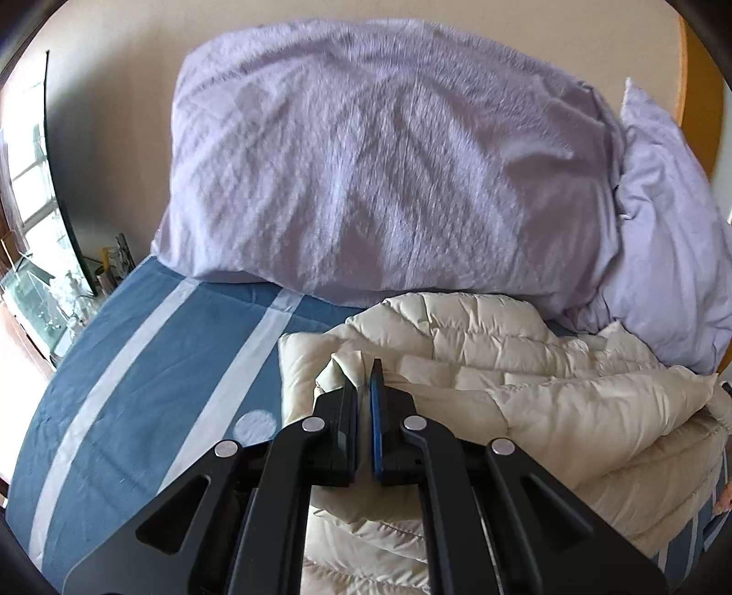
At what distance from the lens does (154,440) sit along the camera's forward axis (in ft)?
0.53

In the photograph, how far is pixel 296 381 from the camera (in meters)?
0.17

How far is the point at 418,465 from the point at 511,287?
241mm

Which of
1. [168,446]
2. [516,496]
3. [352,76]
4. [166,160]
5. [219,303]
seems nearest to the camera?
[516,496]

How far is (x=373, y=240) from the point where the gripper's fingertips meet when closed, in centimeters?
14.5

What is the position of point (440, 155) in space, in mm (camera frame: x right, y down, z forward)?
(64, -123, 214)

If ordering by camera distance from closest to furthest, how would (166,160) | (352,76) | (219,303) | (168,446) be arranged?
(168,446), (352,76), (219,303), (166,160)

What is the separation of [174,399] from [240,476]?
0.19m

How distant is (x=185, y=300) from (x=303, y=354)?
18.7 cm

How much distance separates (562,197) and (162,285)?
0.47 m

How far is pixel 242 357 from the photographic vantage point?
23.8cm

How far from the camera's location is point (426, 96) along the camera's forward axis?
0.647ft

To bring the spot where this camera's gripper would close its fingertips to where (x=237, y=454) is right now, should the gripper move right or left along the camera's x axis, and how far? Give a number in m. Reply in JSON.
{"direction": "left", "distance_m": 0.034}

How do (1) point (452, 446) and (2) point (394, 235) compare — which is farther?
(2) point (394, 235)

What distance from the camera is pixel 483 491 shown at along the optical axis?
6.2 cm

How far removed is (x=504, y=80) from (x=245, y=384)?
366 mm

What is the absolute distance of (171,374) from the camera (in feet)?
0.68

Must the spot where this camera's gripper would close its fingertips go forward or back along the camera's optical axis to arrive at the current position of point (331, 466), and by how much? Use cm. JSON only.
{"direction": "back", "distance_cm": 6.4}

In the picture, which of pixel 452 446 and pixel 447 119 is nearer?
pixel 452 446

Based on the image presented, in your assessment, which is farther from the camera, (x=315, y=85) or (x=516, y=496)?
(x=315, y=85)

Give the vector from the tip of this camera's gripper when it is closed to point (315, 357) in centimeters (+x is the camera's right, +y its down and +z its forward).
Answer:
(-3.5, 0.6, 6.1)

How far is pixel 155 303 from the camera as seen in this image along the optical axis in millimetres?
266

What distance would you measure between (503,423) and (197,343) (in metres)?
0.27

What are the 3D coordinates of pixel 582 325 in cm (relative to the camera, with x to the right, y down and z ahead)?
(30.4, 3.8, 30.9)

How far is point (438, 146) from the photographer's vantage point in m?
0.21

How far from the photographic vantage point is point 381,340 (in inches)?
8.83

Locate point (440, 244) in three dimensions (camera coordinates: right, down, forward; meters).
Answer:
(0.065, -0.048, 0.238)
